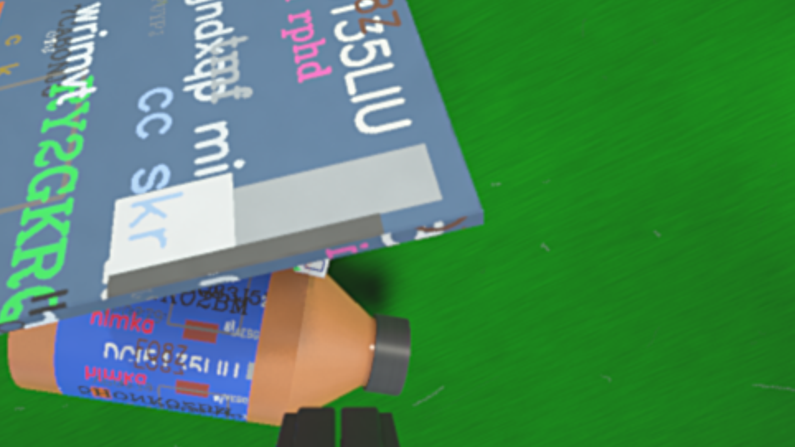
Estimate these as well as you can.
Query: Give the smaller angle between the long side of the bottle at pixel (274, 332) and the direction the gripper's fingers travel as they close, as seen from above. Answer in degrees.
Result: 10
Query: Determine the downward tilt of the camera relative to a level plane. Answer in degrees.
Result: 71
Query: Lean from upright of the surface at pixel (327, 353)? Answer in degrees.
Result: 50
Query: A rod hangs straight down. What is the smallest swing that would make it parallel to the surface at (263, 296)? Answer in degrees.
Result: 37
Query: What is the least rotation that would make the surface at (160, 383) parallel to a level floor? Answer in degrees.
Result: 13
